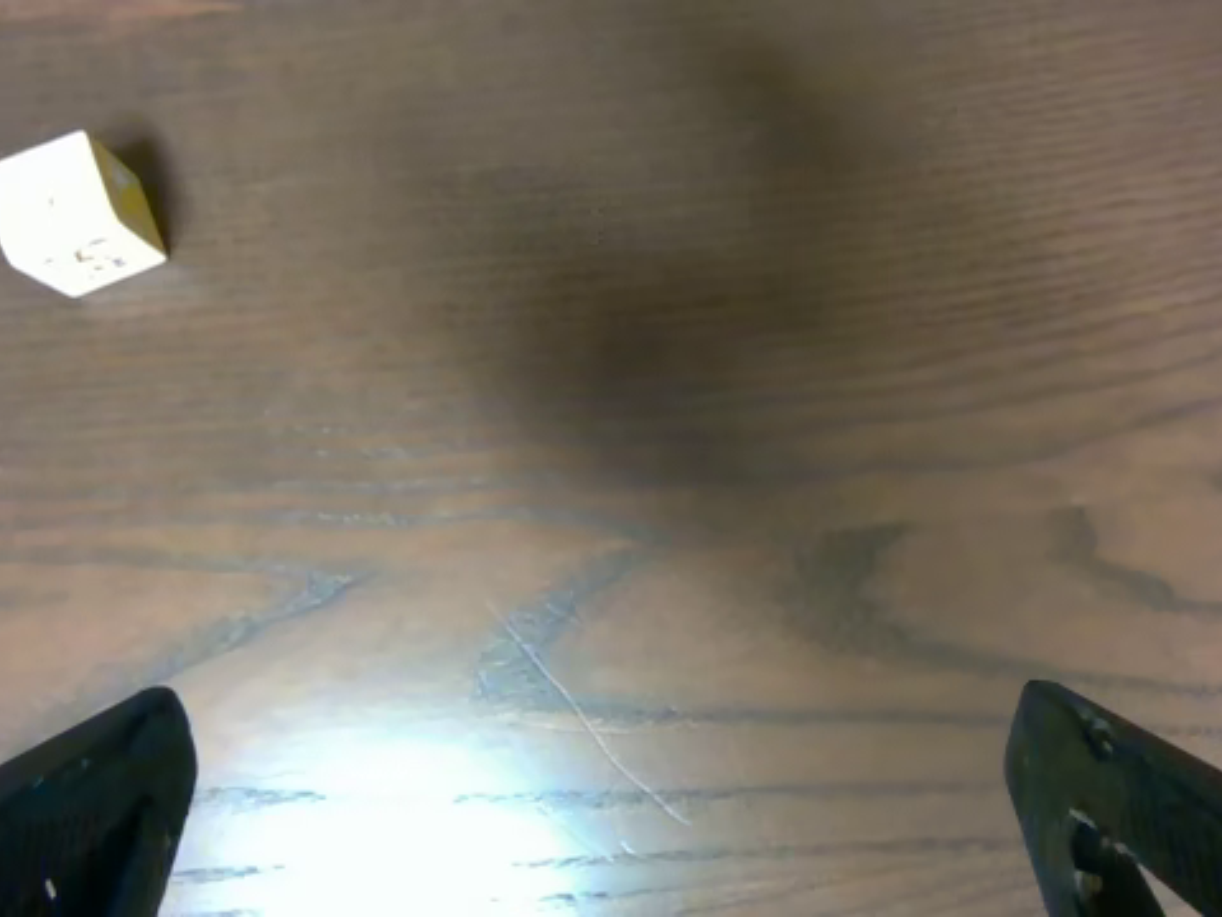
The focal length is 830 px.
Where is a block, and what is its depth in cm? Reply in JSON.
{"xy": [67, 205], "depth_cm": 21.9}
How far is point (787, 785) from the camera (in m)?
0.237
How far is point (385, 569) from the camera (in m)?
0.241
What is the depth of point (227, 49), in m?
0.258
